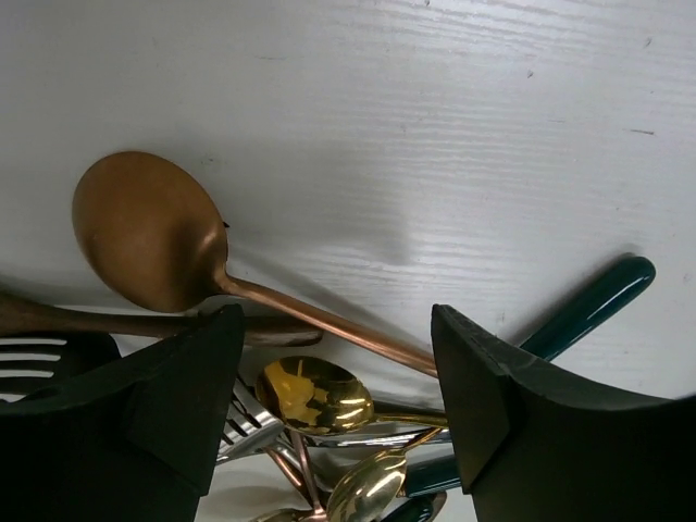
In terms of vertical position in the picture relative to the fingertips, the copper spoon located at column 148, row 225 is further up.
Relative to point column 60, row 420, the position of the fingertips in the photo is higher.
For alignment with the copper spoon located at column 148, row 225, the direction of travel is left.
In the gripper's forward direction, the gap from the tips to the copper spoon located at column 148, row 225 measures 7 mm.
